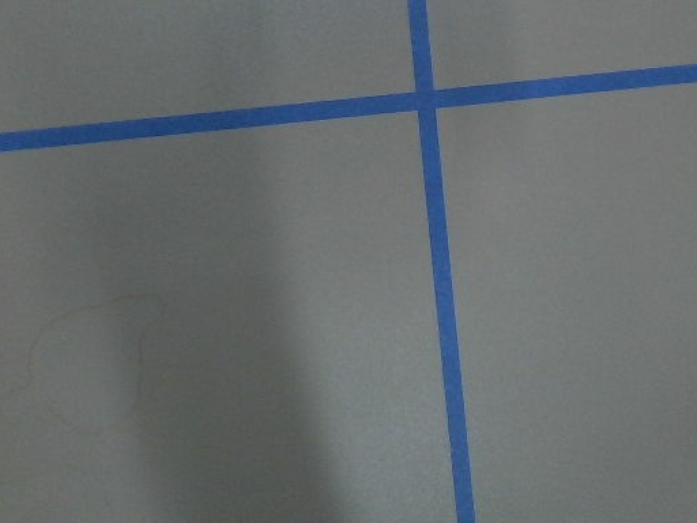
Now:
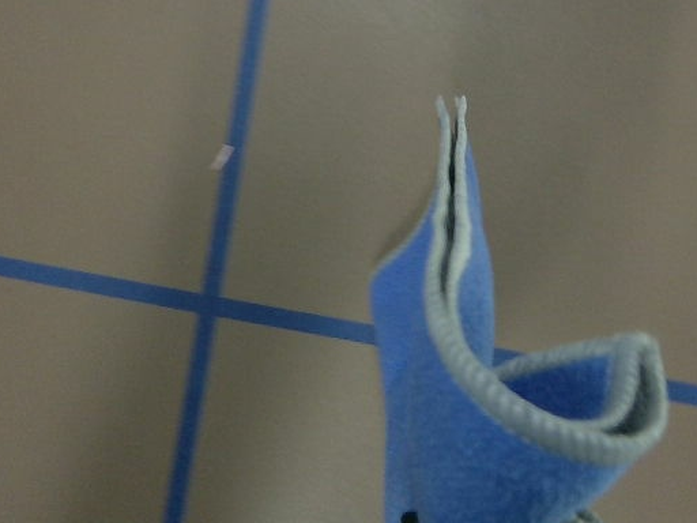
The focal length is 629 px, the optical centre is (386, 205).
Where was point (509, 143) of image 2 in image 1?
out of view
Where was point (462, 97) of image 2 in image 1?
out of view
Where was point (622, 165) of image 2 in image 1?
out of view
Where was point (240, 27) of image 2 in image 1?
out of view
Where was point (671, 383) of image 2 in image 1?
out of view
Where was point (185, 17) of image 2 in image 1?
out of view
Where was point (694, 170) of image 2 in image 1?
out of view
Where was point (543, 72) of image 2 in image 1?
out of view
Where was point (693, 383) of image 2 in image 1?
out of view
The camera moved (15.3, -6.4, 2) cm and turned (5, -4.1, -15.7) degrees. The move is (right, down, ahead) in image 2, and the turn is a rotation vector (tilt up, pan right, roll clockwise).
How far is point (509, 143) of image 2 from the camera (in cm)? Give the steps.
Match in image 1: out of view, so can't triangulate
Estimated depth ≈ 31.9 cm
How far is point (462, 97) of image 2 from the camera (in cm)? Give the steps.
Match in image 1: out of view, so can't triangulate
Estimated depth ≈ 31.9 cm
